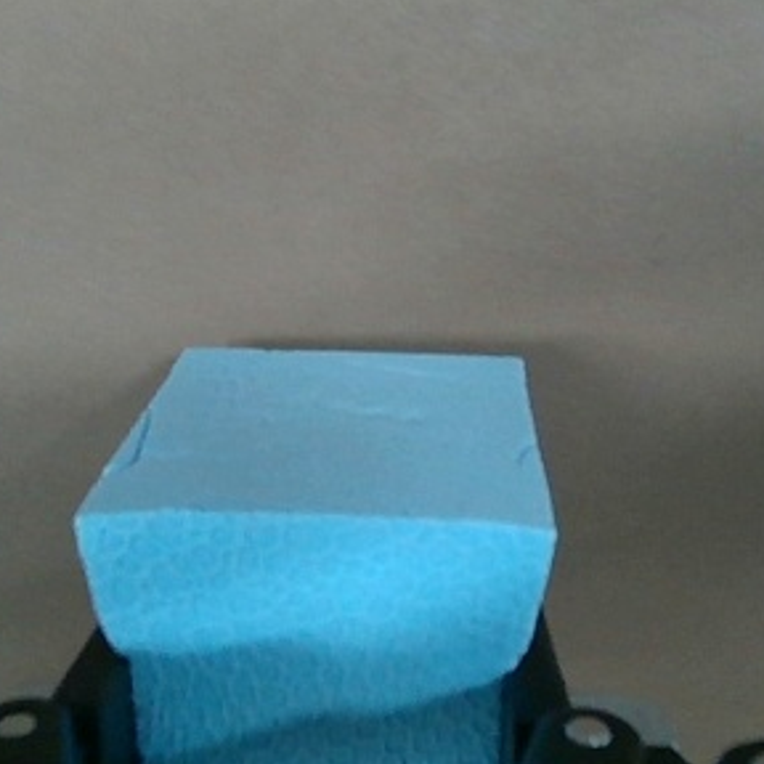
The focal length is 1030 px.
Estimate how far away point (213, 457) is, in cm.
14.0
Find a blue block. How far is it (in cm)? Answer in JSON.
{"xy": [317, 534], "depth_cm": 12.9}
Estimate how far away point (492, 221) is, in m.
0.179
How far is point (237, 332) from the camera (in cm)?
18.2
